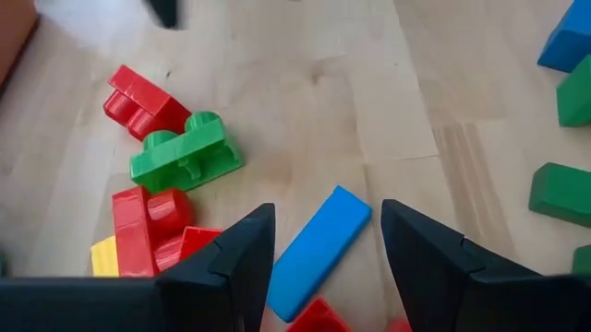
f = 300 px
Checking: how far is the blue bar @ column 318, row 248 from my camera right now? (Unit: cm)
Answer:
16 cm from the camera.
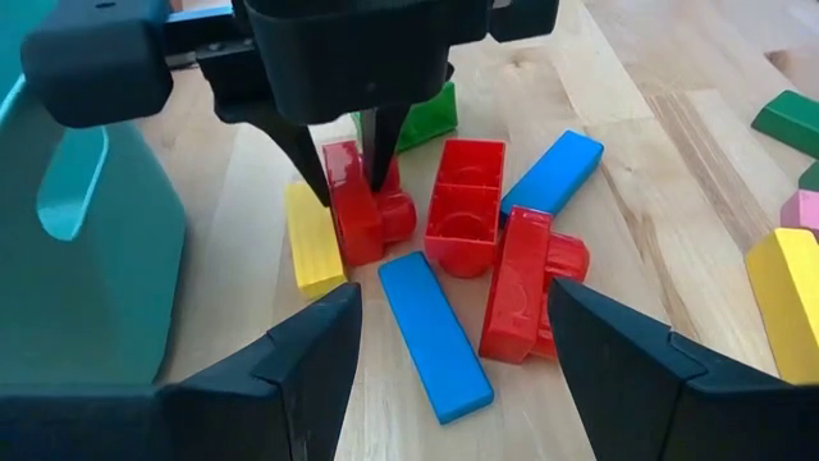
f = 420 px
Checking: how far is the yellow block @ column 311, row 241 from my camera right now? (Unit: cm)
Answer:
22 cm from the camera.
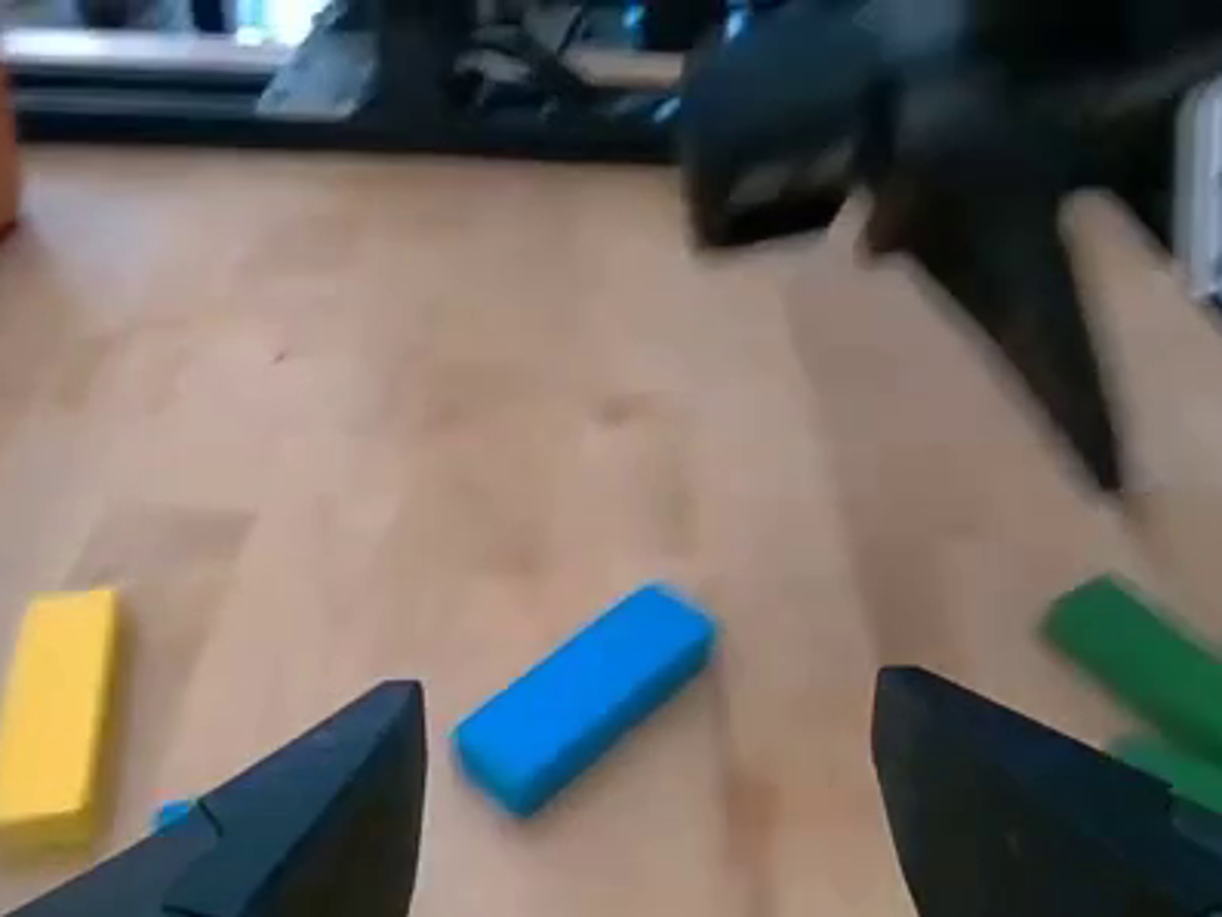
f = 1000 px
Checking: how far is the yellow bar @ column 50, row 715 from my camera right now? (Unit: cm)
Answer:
24 cm from the camera.
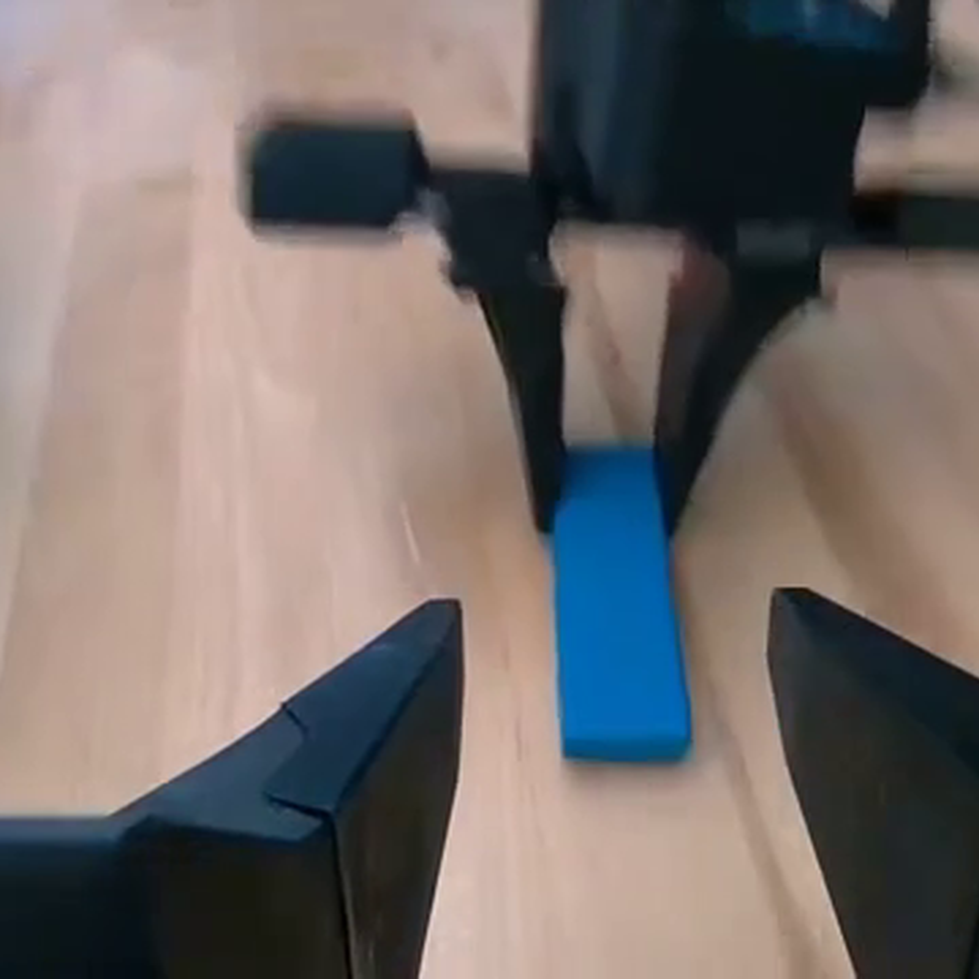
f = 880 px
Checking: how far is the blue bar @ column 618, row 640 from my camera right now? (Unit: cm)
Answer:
22 cm from the camera.
